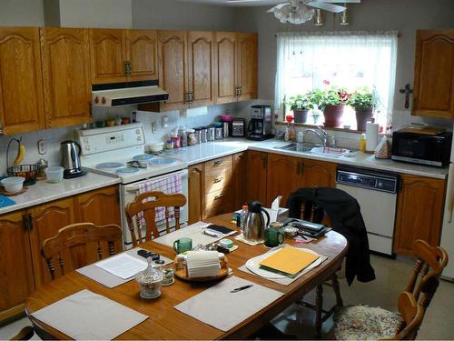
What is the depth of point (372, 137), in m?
4.902
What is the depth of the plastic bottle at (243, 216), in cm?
315.2
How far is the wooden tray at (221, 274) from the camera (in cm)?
250.0
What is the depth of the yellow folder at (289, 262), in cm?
267.2
